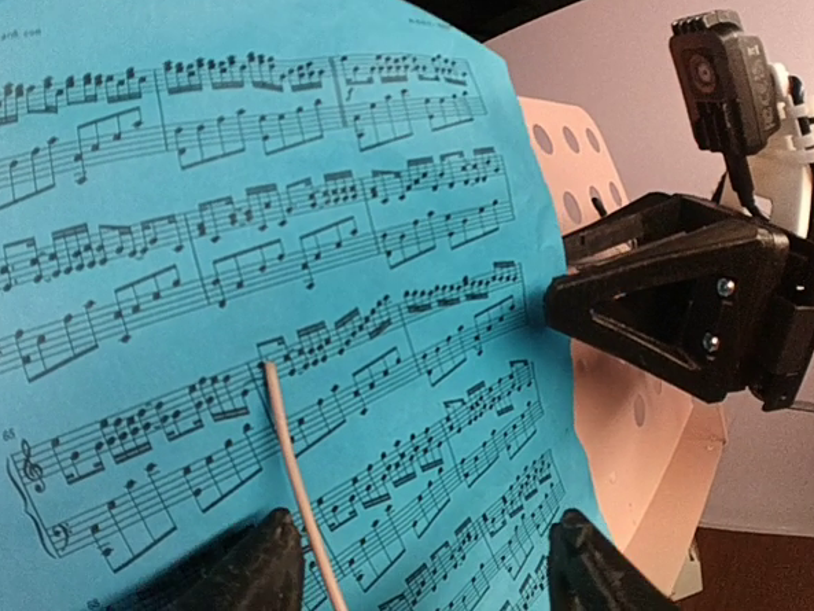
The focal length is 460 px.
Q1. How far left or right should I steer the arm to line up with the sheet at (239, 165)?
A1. 5.0 cm left, more or less.

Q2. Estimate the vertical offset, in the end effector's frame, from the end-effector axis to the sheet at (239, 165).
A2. The gripper should go 7.2 cm up.

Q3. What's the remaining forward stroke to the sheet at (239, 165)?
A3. Roughly 5.3 cm.

